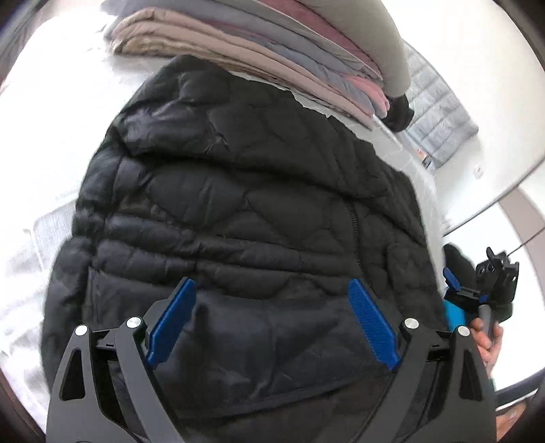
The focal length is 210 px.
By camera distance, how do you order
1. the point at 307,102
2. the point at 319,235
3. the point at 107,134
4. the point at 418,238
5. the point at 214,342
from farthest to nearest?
1. the point at 307,102
2. the point at 418,238
3. the point at 319,235
4. the point at 107,134
5. the point at 214,342

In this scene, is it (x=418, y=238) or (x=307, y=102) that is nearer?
(x=418, y=238)

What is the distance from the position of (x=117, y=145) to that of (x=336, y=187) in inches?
9.69

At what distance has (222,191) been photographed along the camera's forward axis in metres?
0.163

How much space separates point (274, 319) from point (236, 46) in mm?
479

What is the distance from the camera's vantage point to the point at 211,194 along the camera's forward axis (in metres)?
0.156

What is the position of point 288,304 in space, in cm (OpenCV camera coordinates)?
(1.2, 5.6, 13.6)

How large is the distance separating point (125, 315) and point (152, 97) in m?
0.192

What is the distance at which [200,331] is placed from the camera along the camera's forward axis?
95 millimetres

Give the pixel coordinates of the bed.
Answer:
(37, 245)

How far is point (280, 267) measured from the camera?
166 millimetres

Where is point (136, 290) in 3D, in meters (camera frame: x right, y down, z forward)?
(-0.072, 0.037, 0.092)

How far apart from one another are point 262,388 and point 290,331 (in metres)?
0.039

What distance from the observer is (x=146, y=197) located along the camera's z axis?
128 mm

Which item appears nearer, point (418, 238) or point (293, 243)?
point (293, 243)

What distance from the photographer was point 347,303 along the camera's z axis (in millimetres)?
161

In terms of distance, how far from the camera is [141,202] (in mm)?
125

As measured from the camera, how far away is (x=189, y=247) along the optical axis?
0.437 feet
